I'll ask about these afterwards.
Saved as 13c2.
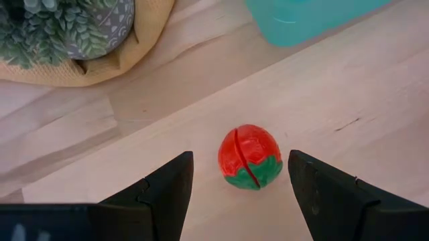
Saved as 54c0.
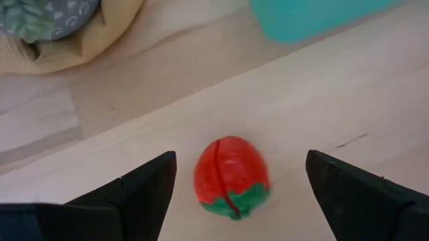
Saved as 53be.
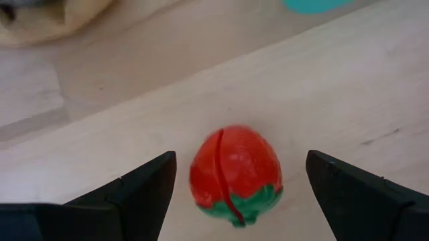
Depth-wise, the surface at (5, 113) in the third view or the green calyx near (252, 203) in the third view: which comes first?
the green calyx near (252, 203) in the third view

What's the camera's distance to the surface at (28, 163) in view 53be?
14.5cm

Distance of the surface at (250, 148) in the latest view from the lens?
10.2cm

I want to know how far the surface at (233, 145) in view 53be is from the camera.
10.3cm

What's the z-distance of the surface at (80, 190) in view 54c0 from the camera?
16.0cm

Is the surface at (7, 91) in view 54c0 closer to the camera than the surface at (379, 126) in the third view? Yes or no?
no

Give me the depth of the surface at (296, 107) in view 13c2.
18.5cm

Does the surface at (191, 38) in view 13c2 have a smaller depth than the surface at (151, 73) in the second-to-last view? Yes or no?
no

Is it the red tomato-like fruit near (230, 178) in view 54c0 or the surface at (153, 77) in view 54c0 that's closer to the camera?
the red tomato-like fruit near (230, 178) in view 54c0

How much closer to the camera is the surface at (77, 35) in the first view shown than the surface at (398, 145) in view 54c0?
2.2cm

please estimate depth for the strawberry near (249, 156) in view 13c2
14.3cm

